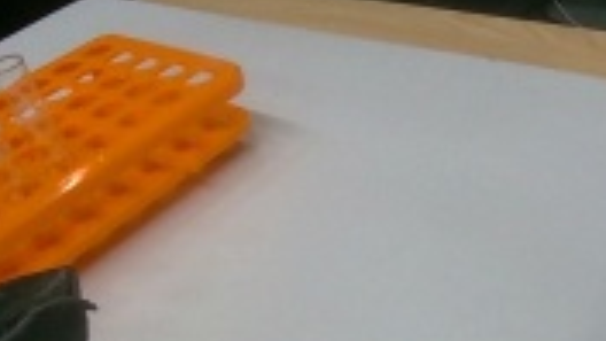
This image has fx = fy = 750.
Let me know the depth of the point at (259, 239). Give it in inches.
Answer: 14.3 inches
What depth would a depth sensor at the camera report for the point at (525, 74)? Give it in inches.
Answer: 17.4 inches
The point at (218, 235) or the point at (101, 22), which one's closer?
Answer: the point at (218, 235)
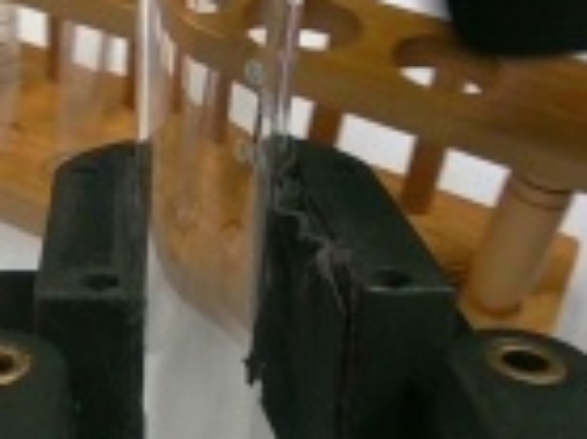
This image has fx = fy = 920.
Let me know the depth of the point at (242, 86). Give it in inches.
Answer: 2.8 inches
What depth would a depth sensor at the camera report for the point at (504, 268)? Give it in inches.
Answer: 8.7 inches
